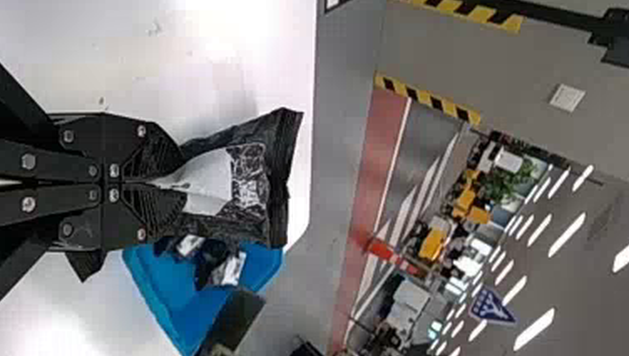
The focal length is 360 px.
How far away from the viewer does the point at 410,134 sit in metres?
4.344

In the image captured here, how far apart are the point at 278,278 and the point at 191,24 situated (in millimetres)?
2881

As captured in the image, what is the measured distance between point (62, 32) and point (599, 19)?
146.6 centimetres

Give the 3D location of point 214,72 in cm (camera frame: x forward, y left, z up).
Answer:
(44.0, 12.2, 12.9)

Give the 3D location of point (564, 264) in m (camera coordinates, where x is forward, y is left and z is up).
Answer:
(5.773, -3.913, -1.369)

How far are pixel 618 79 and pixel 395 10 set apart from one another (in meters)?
1.255

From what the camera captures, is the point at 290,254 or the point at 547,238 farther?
the point at 547,238

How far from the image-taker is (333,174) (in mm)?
2994

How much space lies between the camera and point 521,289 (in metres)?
6.540

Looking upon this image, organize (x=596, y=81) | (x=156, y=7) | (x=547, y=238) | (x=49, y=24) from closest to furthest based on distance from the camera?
(x=49, y=24), (x=156, y=7), (x=596, y=81), (x=547, y=238)

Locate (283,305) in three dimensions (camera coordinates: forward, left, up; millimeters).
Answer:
(3486, 304, -1237)

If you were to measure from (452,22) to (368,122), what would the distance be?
1.088 meters

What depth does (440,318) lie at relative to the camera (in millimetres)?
7809

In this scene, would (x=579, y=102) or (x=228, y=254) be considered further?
(x=579, y=102)

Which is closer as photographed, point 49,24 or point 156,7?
point 49,24

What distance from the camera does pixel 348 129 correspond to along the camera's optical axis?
2818 millimetres

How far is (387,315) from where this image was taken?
7627 mm

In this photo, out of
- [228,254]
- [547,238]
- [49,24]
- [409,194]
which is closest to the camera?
[49,24]

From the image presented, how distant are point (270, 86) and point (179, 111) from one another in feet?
0.531

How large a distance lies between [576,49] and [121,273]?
2.282 metres

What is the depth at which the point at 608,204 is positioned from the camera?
5788 mm

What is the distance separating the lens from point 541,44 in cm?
197.5

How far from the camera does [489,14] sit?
204.8 centimetres
